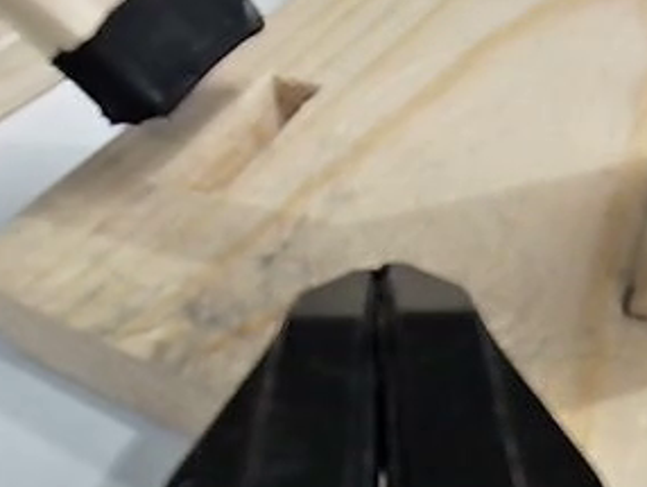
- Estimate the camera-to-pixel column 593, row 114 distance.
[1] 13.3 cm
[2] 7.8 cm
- [1] 13.3 cm
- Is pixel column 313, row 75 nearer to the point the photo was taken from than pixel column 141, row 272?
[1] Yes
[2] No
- [2] No
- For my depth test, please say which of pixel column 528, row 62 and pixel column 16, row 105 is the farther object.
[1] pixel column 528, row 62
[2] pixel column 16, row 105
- [2] pixel column 16, row 105
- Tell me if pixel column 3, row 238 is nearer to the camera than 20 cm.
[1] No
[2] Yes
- [2] Yes
